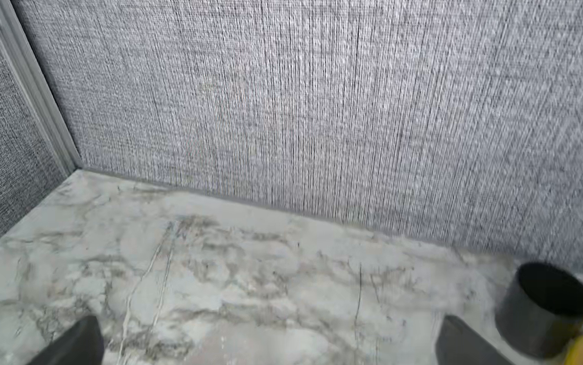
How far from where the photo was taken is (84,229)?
716 millimetres

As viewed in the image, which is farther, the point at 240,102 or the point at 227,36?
the point at 240,102

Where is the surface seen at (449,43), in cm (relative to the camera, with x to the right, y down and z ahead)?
(20.6, -17.1, 44.6)

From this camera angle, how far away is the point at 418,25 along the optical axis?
0.445m

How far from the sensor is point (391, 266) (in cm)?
63.4

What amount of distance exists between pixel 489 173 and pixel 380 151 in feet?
0.522

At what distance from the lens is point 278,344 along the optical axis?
1.771 feet

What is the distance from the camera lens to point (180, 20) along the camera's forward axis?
0.547m

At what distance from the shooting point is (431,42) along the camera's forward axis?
0.453 metres

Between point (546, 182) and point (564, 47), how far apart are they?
0.183 meters

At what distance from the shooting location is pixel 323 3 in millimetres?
464

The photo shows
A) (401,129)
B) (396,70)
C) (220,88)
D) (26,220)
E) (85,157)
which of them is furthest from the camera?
(85,157)

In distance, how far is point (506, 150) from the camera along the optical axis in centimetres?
50.5

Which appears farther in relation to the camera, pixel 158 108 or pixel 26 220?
pixel 26 220

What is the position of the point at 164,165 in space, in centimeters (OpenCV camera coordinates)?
(-29.2, -3.9, 76.8)

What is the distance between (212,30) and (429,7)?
32.7 centimetres

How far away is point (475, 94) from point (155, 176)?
0.667m

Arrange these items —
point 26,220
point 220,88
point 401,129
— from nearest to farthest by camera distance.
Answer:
point 401,129 → point 220,88 → point 26,220

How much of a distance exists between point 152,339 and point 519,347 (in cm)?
53.2

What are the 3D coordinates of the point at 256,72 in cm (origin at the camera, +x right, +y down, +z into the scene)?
(-6.1, -17.5, 56.2)

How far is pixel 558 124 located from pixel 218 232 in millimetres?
575

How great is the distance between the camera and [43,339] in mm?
551

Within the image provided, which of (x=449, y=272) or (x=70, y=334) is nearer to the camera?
(x=70, y=334)
